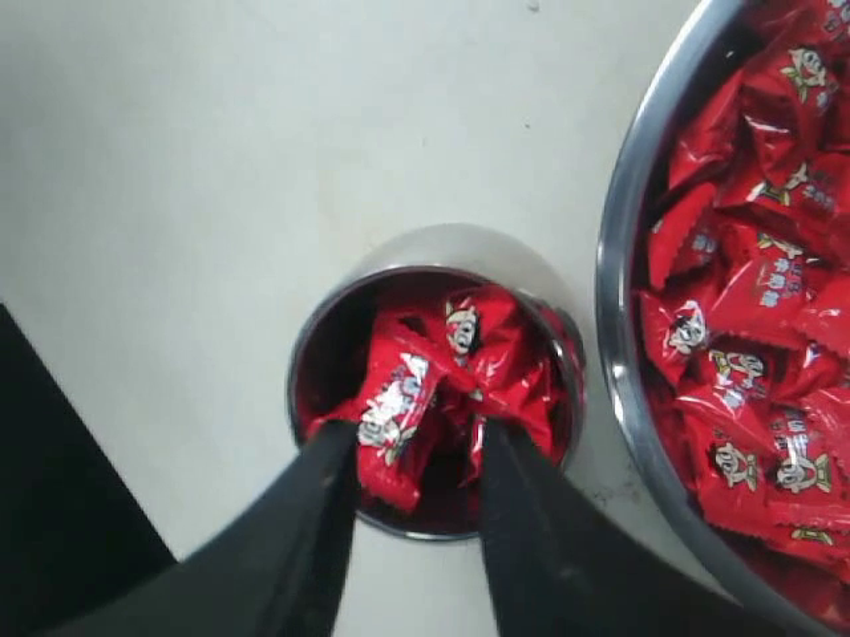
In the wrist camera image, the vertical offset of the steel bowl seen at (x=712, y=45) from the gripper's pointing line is 0.07 metres up.
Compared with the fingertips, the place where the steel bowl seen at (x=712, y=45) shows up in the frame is higher.
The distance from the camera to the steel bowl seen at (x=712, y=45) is 0.16 metres.
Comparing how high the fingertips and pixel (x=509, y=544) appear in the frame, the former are higher.
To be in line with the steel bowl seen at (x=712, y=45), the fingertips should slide 0.07 metres to the right.
